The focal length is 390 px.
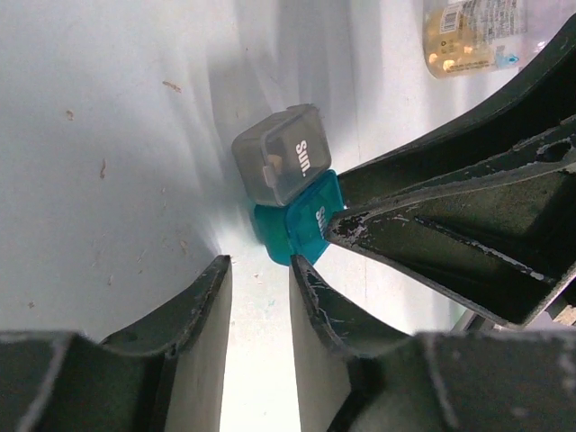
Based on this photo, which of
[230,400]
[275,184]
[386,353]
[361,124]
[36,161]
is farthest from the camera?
[361,124]

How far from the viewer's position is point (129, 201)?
0.12m

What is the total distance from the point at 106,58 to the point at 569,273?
0.16 m

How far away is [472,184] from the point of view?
13.3 cm

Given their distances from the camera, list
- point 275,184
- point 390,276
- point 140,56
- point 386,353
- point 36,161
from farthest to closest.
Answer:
point 390,276, point 275,184, point 140,56, point 36,161, point 386,353

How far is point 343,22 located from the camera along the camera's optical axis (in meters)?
0.20

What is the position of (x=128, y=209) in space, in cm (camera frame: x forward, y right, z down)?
(11.9, -5.0, -0.2)

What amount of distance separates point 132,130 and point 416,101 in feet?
0.74

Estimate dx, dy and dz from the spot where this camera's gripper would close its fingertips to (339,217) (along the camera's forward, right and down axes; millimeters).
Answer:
(6, 32, -19)

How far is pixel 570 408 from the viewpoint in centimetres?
3.1

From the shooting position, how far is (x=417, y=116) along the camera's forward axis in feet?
0.94

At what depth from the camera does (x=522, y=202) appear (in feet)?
0.45

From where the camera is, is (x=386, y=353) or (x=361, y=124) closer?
(x=386, y=353)

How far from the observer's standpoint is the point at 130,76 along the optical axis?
11.5 centimetres

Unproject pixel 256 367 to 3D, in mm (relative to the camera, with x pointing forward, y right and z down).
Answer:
(172, -15, 68)

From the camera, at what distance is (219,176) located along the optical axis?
0.15 metres

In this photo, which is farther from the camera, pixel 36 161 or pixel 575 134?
pixel 575 134

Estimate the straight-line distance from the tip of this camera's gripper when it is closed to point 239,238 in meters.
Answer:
0.02

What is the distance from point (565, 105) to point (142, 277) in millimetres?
171

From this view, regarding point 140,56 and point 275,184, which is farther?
point 275,184

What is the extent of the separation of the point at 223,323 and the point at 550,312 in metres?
0.12

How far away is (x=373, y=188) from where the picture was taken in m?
0.18

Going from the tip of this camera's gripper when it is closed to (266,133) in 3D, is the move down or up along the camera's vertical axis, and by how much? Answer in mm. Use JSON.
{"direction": "up", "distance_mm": 48}

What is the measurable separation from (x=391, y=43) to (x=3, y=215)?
0.23 metres

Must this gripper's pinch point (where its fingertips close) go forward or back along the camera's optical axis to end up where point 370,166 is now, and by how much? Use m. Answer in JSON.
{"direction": "forward", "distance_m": 0.029}

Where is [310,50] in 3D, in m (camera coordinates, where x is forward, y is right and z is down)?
(0.184, 0.011, -0.078)

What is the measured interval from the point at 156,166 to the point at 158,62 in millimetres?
33
